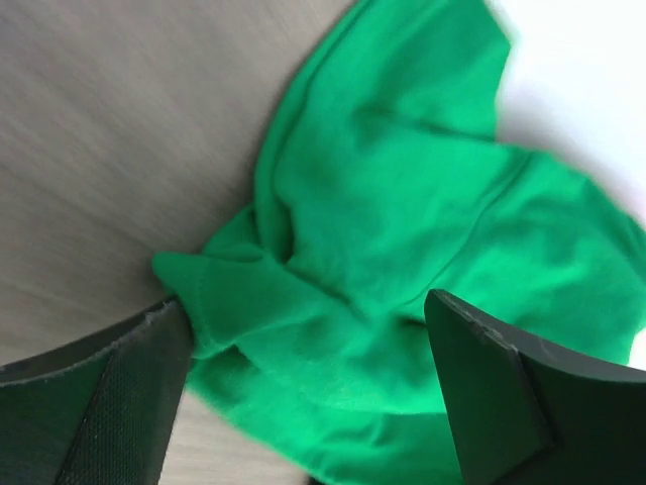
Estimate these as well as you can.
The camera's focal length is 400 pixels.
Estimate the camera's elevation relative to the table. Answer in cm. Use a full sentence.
The camera is 13.0 centimeters above the table.
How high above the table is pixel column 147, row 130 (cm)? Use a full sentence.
Pixel column 147, row 130 is 0.0 centimeters above the table.
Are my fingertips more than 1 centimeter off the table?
Yes.
